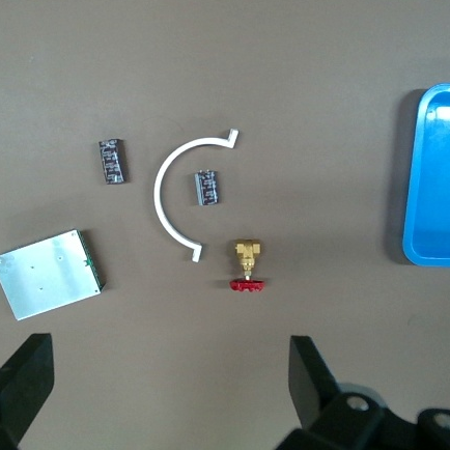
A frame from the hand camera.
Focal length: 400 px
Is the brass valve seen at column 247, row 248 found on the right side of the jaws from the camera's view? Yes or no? Yes.
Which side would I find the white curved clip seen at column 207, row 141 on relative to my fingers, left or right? Right.
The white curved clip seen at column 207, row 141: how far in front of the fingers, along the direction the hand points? 411 mm.
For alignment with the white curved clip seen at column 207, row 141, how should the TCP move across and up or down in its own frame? Right 26 mm, then up 116 mm.
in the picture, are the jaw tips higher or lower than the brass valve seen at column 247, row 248 Lower.
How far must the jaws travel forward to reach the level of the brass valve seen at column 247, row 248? 419 mm.
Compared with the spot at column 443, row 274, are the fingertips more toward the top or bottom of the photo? Bottom.
